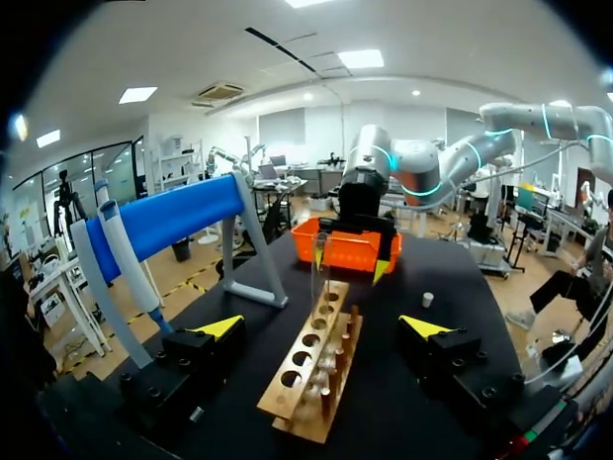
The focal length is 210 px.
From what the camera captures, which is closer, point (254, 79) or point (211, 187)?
point (211, 187)

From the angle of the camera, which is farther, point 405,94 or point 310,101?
point 310,101

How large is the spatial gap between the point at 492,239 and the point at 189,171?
5.487m

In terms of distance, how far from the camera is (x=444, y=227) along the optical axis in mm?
2956

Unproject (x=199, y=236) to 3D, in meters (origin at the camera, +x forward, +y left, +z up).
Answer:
(3.083, 1.735, -0.090)

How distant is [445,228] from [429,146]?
322.2 cm

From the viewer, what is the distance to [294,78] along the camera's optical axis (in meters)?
3.170

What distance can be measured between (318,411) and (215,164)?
3.116 m

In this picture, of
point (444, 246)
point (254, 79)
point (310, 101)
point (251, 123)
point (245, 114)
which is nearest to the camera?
point (444, 246)

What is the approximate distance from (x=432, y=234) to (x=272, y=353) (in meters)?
3.006

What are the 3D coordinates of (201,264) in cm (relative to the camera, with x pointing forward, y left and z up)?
(221.4, 123.5, -38.6)

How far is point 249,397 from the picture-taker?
0.218 metres

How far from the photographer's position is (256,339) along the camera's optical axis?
32.8cm

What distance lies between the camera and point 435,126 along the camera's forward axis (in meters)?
3.895

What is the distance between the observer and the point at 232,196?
1.106 feet

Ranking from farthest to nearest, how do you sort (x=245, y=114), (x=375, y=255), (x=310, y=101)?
(x=245, y=114)
(x=310, y=101)
(x=375, y=255)

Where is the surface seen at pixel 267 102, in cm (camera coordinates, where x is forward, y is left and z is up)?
(437.9, 98.7, 311.2)

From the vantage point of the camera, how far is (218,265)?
1113mm

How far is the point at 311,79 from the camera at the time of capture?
3.245 meters

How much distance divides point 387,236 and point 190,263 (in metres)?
2.473

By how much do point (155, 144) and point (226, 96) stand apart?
72.20 inches

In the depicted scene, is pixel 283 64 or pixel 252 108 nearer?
pixel 283 64

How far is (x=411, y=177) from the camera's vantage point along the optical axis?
39.9 centimetres
